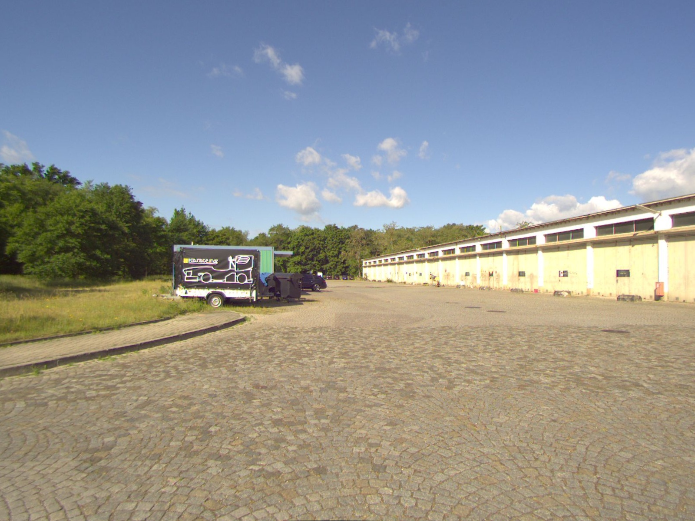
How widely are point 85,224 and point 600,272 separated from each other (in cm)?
4665

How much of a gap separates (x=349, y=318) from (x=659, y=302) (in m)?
16.9

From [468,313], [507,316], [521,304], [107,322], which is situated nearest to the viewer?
[107,322]

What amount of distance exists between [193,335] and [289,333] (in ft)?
7.53

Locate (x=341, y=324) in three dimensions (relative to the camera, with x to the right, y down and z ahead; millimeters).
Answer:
(-181, 1742, 12189)

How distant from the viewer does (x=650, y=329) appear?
11.8 meters

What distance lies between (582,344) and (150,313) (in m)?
10.9

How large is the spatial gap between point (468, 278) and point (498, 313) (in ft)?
121

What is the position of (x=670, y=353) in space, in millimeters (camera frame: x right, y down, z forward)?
(6116, 1692, 8290)

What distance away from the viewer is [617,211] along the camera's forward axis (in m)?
28.6

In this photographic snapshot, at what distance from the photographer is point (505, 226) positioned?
42.0 m

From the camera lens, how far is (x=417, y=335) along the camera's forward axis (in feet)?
32.7

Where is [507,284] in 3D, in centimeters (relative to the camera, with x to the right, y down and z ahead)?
(1567, 222, 4248)

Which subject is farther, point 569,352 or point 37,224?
point 37,224

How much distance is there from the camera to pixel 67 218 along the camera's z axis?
41.5 metres

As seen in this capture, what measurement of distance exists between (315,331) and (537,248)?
31.8 m

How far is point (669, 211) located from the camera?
82.6 feet

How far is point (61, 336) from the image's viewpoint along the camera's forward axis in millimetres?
8768

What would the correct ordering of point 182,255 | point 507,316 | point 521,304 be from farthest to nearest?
point 521,304 → point 182,255 → point 507,316

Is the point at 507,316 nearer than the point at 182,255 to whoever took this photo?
Yes

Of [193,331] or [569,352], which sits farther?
[193,331]

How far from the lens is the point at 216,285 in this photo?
56.3ft

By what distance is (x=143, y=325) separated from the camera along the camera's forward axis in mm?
10511
